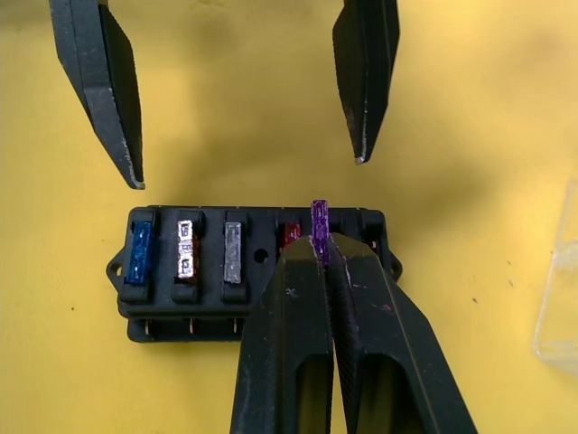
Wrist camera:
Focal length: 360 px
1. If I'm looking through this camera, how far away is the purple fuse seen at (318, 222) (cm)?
Approx. 10.2 cm.
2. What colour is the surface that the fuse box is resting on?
The surface is yellow.
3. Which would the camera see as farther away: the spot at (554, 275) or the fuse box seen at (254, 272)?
The spot at (554, 275).
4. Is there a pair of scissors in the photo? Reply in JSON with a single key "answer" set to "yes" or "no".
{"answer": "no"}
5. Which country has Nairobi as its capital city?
Kenya
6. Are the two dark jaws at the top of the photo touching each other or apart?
The two jaws at the top are apart, with a wide gap between them.
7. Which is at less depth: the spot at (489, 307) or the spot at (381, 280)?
The spot at (381, 280).
